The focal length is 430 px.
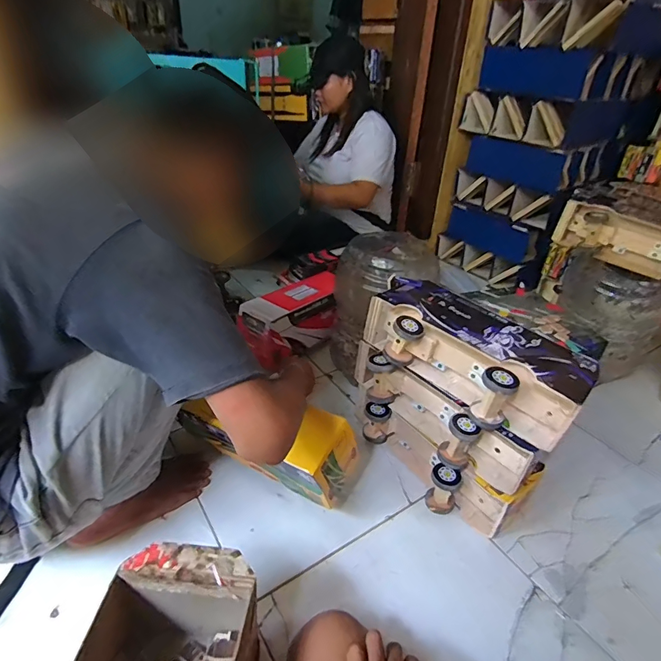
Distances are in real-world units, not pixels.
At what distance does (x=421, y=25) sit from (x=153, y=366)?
155.6cm

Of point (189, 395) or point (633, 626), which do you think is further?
point (633, 626)

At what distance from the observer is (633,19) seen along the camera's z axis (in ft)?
4.39

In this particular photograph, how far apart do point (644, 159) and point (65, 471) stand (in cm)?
171.1

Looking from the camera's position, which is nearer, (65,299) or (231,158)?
(65,299)

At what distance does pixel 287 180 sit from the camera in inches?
56.06

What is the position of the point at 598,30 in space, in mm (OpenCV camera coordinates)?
(689, -770, 1099)

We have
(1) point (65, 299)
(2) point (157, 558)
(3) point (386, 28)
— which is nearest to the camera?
(1) point (65, 299)

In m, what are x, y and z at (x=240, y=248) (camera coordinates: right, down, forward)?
(-0.300, -0.272, 1.423)

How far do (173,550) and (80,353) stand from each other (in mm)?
260

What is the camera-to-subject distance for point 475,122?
4.696ft

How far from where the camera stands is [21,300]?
0.44m

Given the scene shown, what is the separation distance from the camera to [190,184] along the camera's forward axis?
4.191 feet

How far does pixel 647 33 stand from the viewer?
53.28 inches

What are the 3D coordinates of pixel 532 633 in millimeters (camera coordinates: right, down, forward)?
(294, 440, 621)

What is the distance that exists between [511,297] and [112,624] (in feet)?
3.23

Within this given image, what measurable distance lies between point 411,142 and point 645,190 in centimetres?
77.3

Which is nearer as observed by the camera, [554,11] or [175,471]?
[175,471]

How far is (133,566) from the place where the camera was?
0.49 meters

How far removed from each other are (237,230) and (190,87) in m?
0.42

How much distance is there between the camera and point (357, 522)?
76.4 cm

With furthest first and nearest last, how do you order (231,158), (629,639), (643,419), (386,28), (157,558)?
(386,28) > (231,158) > (643,419) > (629,639) > (157,558)

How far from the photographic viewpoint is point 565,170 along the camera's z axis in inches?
52.82
